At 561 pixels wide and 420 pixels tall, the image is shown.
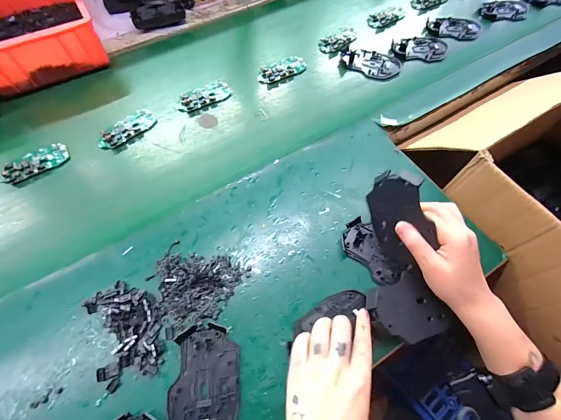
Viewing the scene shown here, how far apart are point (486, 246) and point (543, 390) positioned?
0.171 metres

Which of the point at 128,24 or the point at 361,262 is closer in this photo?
the point at 361,262

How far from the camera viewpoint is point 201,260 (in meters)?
0.369

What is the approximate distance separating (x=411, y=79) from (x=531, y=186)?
0.332 meters

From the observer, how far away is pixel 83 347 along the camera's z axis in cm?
32.2

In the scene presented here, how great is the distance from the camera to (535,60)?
583 millimetres

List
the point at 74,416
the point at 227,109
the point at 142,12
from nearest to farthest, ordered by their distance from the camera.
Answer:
the point at 74,416, the point at 227,109, the point at 142,12

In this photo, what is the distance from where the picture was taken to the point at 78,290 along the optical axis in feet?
1.135

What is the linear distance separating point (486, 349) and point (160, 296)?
14.95 inches

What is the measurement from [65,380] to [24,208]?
0.853 ft

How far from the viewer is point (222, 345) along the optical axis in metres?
0.323

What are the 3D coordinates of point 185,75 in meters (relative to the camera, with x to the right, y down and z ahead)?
(-0.199, -0.281, 0.591)

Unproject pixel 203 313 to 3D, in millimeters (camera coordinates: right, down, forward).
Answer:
(-92, 124, 340)

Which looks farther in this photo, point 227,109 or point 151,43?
point 151,43

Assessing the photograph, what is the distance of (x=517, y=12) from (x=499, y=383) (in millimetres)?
774

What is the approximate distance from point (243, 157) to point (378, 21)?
0.462 m

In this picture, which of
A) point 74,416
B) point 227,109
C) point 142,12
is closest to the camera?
point 74,416

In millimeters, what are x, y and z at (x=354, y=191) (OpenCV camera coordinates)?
(110, -28, 420)

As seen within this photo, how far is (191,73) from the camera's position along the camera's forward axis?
0.596 metres

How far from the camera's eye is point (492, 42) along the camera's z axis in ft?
1.947

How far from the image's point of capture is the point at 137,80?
1.866ft

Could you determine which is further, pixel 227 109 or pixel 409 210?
pixel 227 109

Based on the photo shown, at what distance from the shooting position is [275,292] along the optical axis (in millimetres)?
356
